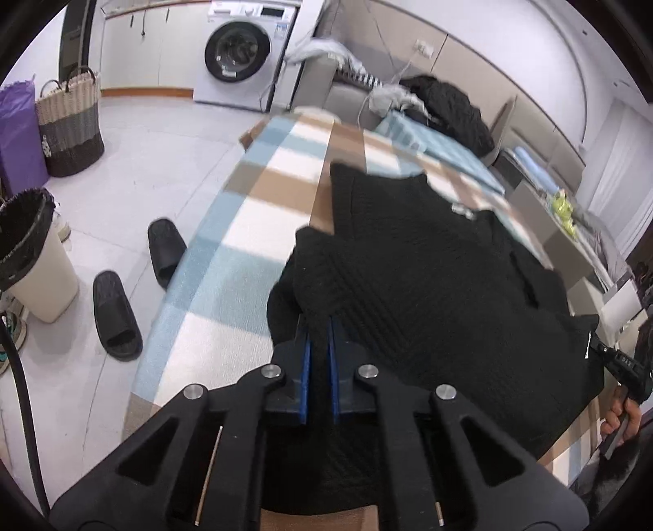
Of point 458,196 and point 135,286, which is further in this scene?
point 135,286

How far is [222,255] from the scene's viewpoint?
220 millimetres

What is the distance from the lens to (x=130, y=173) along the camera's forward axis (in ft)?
3.384

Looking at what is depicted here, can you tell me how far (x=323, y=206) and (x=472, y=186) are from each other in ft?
1.799

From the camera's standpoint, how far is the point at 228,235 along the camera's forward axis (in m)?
0.238

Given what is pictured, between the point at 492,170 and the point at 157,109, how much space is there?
375.0 centimetres

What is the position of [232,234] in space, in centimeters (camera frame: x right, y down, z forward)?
(-8.8, -2.3, 24.0)

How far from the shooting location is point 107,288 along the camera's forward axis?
1.960ft

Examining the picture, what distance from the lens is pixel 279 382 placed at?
0.074 metres

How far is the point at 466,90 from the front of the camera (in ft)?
6.615

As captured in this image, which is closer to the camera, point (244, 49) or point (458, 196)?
point (458, 196)

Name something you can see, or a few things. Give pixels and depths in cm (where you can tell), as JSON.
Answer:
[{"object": "checked tablecloth", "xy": [229, 253], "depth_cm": 22.4}, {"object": "black ribbed knit garment", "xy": [429, 266]}]

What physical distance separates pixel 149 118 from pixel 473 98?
3.298 m

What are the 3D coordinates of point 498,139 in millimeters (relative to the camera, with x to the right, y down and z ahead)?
(2278, -1506, 2348)

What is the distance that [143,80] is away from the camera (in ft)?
5.456

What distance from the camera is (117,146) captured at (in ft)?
3.759

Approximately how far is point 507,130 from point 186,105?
362.0 cm

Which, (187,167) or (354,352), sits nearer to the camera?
(354,352)
